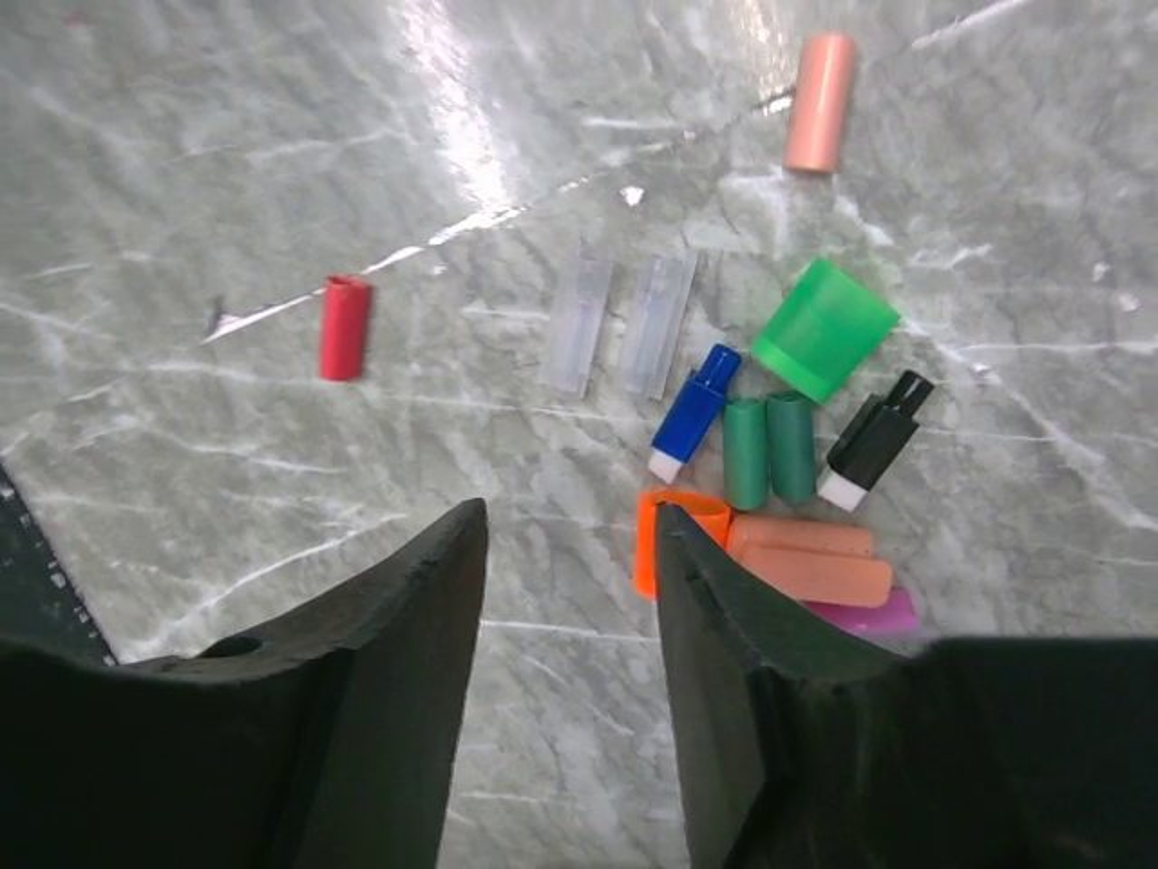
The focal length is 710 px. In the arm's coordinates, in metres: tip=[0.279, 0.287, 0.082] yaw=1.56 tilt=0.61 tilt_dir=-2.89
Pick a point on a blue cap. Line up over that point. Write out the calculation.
Blue cap: pixel (701, 399)
Going straight down, the gripper lands at: (618, 427)
Error right in the picture ≈ 0.025 m
Error up in the picture ≈ 0.013 m
Picture right, in the arm's axes = (cos(yaw), sin(yaw)) = (cos(1.56), sin(1.56)) = (0.011, 1.000)
Picture up, in the arm's axes = (-sin(yaw), cos(yaw)) = (-1.000, 0.011)
Move = error right × picture right + error up × picture up = 0.025 × (0.011, 1.000) + 0.013 × (-1.000, 0.011) = (-0.013, 0.025) m
Goal = tip + move = (0.279, 0.287) + (-0.013, 0.025) = (0.266, 0.312) m
Distance to move = √((-0.013)² + 0.025²) = 0.028 m
Already lined up (within 0.02 m)? 0.028 ≥ 0.02, so no
